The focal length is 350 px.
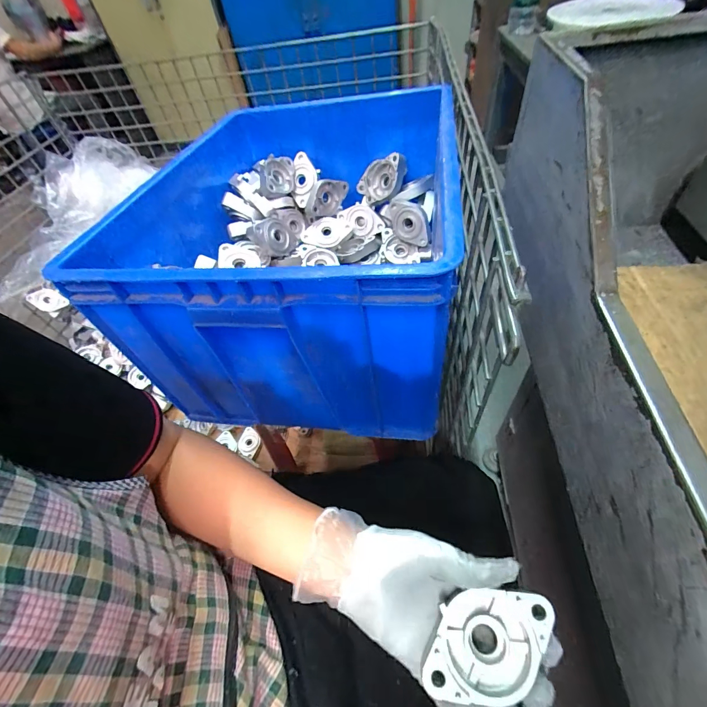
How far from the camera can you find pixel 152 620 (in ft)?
0.711

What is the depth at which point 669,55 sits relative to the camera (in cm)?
41.1

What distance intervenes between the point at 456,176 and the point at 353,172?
0.484 meters

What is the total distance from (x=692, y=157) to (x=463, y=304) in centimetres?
40.3

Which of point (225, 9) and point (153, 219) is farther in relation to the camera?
point (225, 9)

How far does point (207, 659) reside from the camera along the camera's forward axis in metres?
0.276

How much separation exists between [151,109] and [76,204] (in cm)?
35.0

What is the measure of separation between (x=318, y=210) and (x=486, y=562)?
0.634 metres

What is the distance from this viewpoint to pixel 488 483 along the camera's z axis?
1.790 feet

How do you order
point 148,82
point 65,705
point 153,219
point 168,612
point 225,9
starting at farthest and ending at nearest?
point 225,9 → point 148,82 → point 153,219 → point 168,612 → point 65,705

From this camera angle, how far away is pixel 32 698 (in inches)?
5.97

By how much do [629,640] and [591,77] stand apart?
0.441 m

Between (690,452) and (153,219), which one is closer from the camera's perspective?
(690,452)

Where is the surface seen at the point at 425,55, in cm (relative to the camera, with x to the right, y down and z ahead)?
(18.7, -77.7, 91.2)

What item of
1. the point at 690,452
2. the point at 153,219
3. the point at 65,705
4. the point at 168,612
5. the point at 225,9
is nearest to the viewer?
the point at 65,705

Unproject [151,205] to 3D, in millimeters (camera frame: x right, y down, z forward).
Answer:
(-274, -200, 474)

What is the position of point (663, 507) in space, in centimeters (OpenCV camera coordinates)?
(18.3, 9.1, 20.6)

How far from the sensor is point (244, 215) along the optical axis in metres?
0.611

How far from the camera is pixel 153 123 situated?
102.0 cm

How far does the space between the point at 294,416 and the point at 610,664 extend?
549mm

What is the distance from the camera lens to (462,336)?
1.704 ft

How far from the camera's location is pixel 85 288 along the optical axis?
1.149 ft
